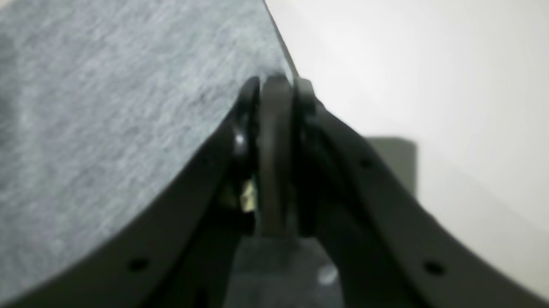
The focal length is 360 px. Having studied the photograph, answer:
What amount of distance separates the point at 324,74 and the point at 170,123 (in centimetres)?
6.3

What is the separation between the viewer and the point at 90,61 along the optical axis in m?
0.156

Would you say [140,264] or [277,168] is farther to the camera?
[277,168]

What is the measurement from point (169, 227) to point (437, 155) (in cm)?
11.1

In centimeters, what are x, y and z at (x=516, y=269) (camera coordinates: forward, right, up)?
(13.8, 9.3, -4.4)

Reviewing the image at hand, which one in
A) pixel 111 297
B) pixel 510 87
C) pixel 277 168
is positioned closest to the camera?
pixel 111 297

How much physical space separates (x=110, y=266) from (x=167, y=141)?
0.088 m

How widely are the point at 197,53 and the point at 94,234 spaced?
85mm

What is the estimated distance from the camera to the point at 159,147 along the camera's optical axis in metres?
0.141

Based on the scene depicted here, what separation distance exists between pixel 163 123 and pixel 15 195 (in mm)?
85

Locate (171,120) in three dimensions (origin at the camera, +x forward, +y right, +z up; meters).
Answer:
(0.140, -0.039, 0.013)

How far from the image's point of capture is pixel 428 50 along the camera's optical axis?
0.445 ft

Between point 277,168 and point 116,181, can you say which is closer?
point 277,168

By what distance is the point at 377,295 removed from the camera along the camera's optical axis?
0.065 metres

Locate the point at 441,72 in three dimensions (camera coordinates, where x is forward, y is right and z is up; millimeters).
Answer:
(136, 64, 31)

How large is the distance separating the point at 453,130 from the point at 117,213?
5.33 inches

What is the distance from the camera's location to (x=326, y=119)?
0.096m

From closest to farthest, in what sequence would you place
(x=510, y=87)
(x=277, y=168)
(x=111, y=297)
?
(x=111, y=297), (x=277, y=168), (x=510, y=87)

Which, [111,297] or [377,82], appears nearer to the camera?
[111,297]

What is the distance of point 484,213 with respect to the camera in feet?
0.453

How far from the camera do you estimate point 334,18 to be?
141 mm

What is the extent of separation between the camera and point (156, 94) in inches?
5.73

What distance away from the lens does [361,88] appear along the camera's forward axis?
0.142 meters
